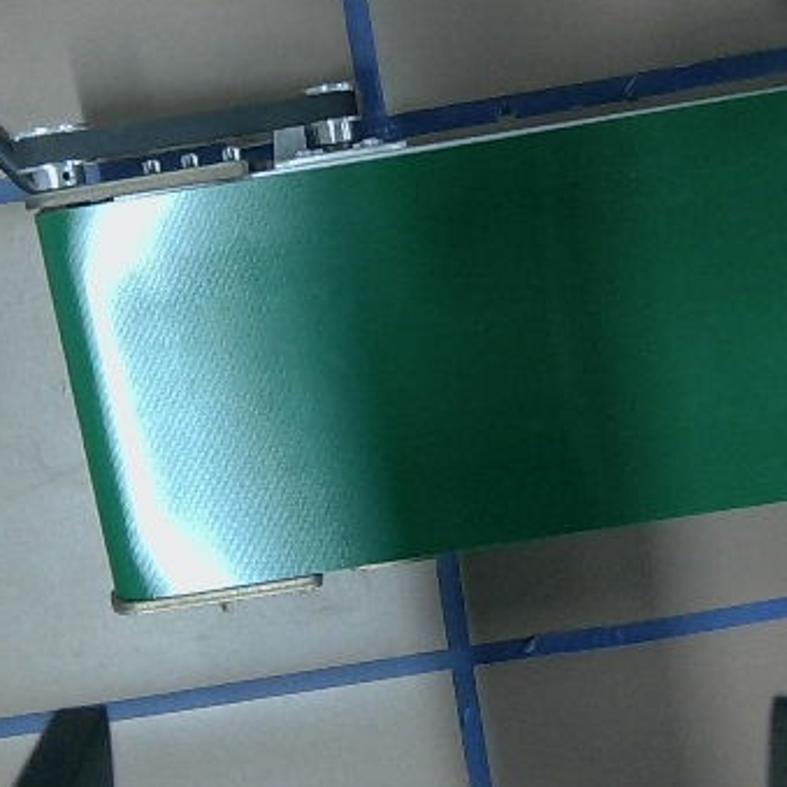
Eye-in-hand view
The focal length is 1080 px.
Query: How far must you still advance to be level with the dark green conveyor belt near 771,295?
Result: 232 mm.
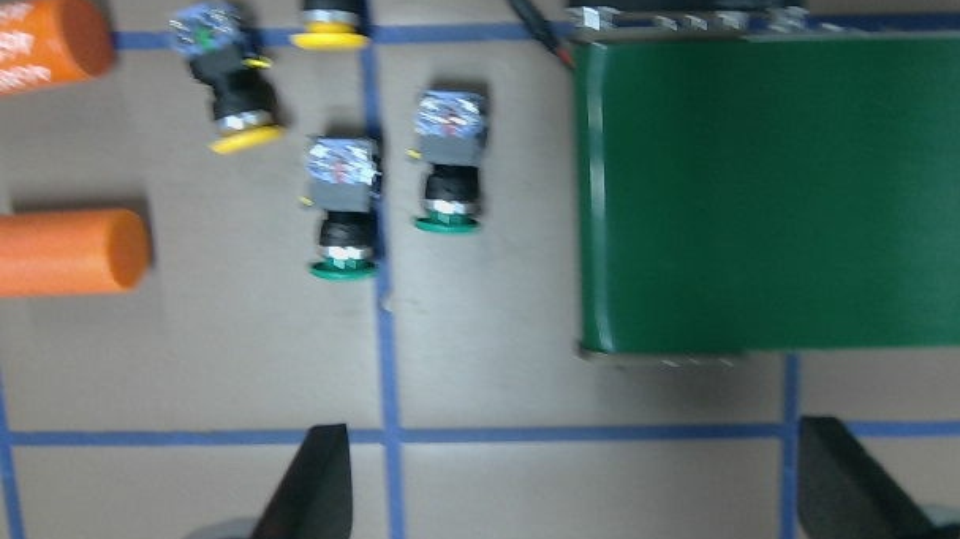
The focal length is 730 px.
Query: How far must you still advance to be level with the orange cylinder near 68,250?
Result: 225 mm.
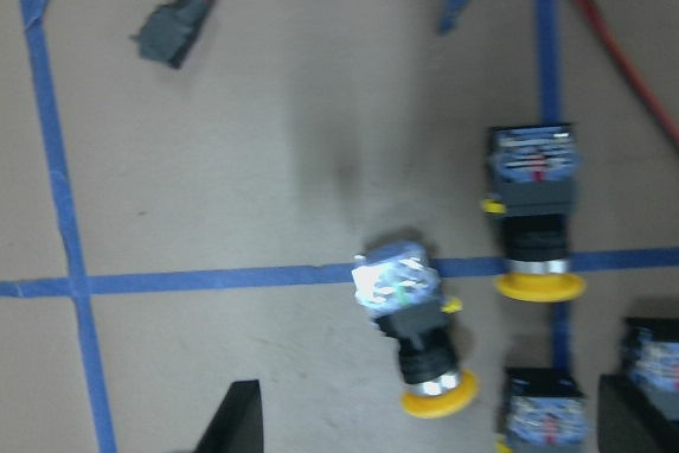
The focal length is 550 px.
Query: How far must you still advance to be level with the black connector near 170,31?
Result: 96 mm.
